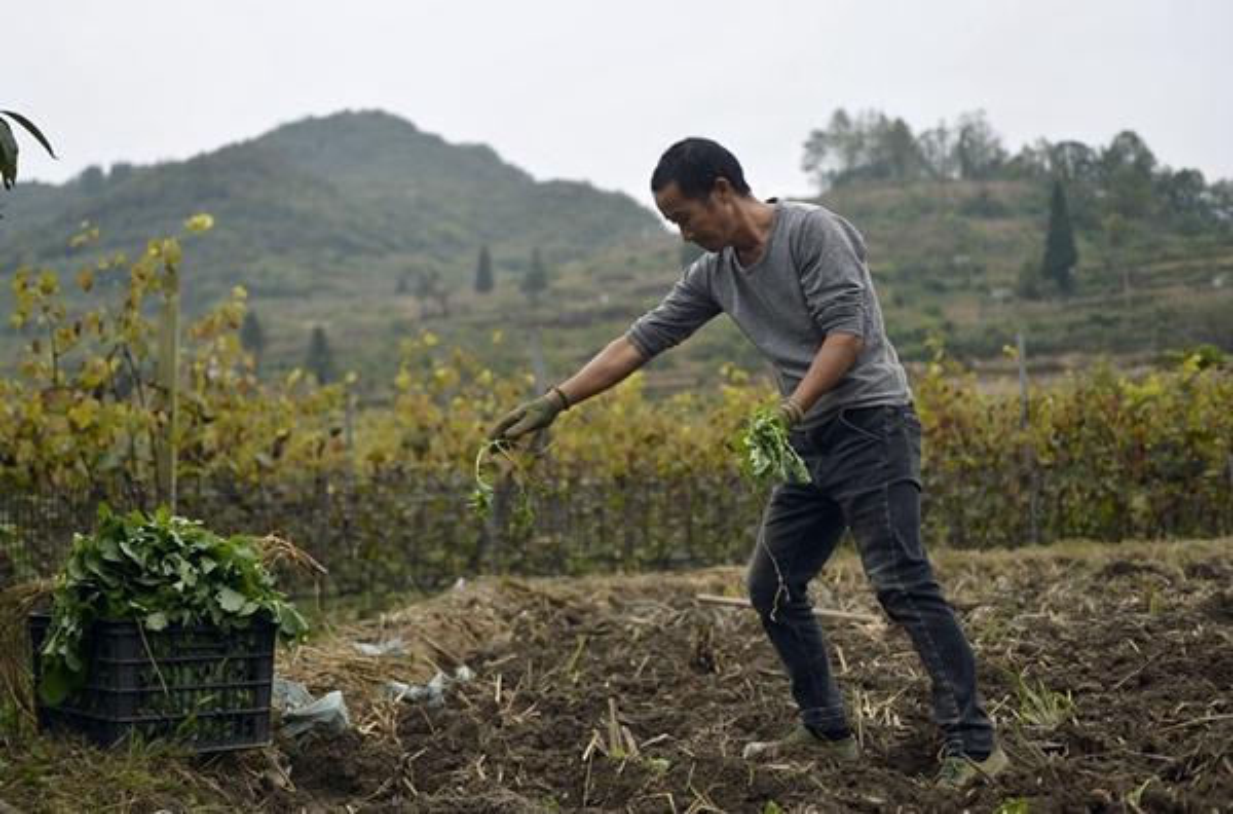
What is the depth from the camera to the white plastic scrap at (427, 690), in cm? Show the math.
Opposite edges: (389, 694), (475, 675)
True size parallel to the image plane: about 35.6 cm
Size in the image = sqrt((475 - 389)^2 + (694 - 675)^2) = 88 px
Focal length: about 1490 px
Depth = focal length * true size / size in the image = 1490 * 35.6 / 88 = 602.8 cm
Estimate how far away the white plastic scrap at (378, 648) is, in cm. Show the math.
Opposite edges: (353, 648), (405, 645)
True size parallel to the image plane: about 23.9 cm
Size in the image = sqrt((405 - 353)^2 + (648 - 645)^2) = 52 px
Depth = focal length * true size / size in the image = 1490 * 23.9 / 52 = 684.8 cm
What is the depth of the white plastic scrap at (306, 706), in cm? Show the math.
Opposite edges: (273, 707), (348, 707)
True size parallel to the image plane: about 25.4 cm
Size in the image = 348 - 273 = 75 px
Depth = focal length * true size / size in the image = 1490 * 25.4 / 75 = 504.6 cm
